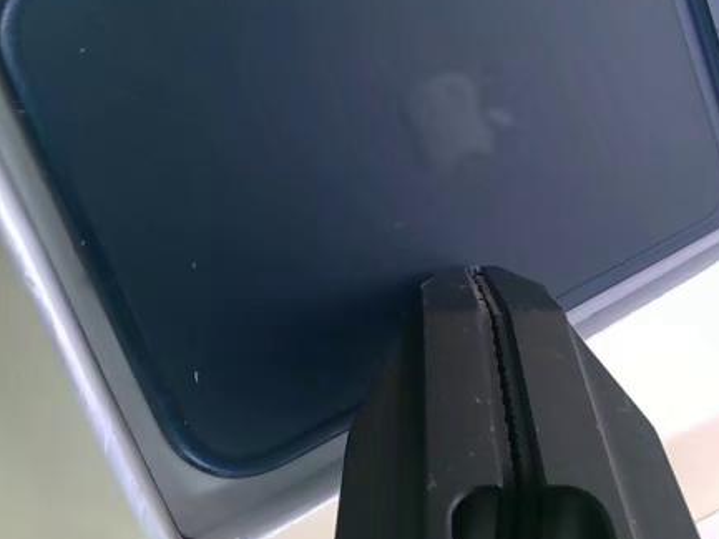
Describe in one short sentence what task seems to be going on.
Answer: A gripper seems to be reaching toward or touching a dark panel with a pale border.
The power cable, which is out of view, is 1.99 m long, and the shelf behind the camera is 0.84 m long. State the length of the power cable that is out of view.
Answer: The power cable is 1.99 m long.
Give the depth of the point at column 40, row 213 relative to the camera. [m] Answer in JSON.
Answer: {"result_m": 0.085}
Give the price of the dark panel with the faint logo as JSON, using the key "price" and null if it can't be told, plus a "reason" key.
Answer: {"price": null, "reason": "The photo doesn't show what it costs."}
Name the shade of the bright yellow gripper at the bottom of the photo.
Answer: The gripper is black, not yellow.
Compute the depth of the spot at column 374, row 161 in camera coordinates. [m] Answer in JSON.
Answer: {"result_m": 0.097}
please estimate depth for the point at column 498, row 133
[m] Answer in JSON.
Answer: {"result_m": 0.104}
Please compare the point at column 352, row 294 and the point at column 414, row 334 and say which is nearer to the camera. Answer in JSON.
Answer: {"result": "point at column 414, row 334"}
